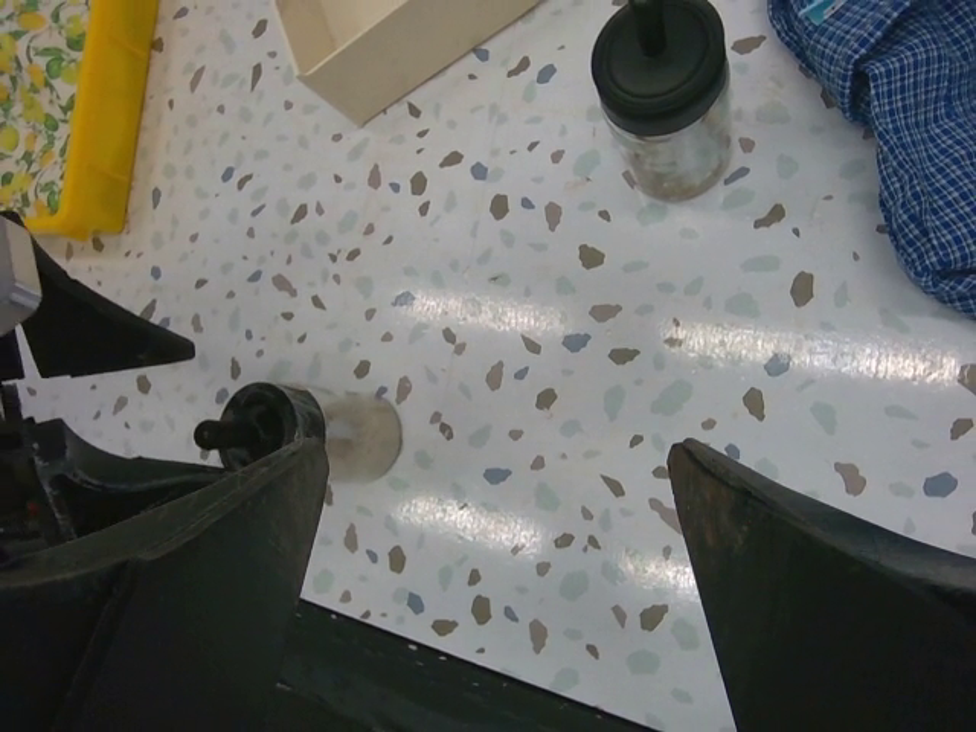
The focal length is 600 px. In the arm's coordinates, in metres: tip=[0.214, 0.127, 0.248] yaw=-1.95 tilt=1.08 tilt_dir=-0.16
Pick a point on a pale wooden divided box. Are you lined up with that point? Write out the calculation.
Pale wooden divided box: pixel (363, 54)
Spot straight below the gripper: (649, 460)
Gap right in the image: about -0.170 m
Gap up in the image: about 0.277 m
Image right, in the arm's axes = (cos(yaw), sin(yaw)) = (cos(-1.95), sin(-1.95)) = (-0.370, -0.929)
Image up, in the arm's axes = (-sin(yaw), cos(yaw)) = (0.929, -0.370)
Move = gap right * image right + gap up * image up = -0.170 * (-0.370, -0.929) + 0.277 * (0.929, -0.370) = (0.320, 0.055) m
Target = tip + move = (0.214, 0.127) + (0.320, 0.055) = (0.534, 0.182) m
Length of the move = sqrt(0.320^2 + 0.055^2) = 0.325 m
Lined up (within 0.02 m)? 0.325 >= 0.02, so no
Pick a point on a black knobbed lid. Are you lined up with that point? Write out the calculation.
Black knobbed lid: pixel (659, 52)
Spot straight below the gripper: (649, 460)
Gap right in the image: about 0.031 m
Gap up in the image: about 0.184 m
Image right, in the arm's axes = (cos(yaw), sin(yaw)) = (cos(-1.95), sin(-1.95)) = (-0.370, -0.929)
Image up, in the arm's axes = (-sin(yaw), cos(yaw)) = (0.929, -0.370)
Move = gap right * image right + gap up * image up = 0.031 * (-0.370, -0.929) + 0.184 * (0.929, -0.370) = (0.159, -0.097) m
Target = tip + move = (0.214, 0.127) + (0.159, -0.097) = (0.373, 0.030) m
Length of the move = sqrt(0.159^2 + (-0.097)^2) = 0.186 m
Lined up (within 0.02 m)? 0.186 >= 0.02, so no
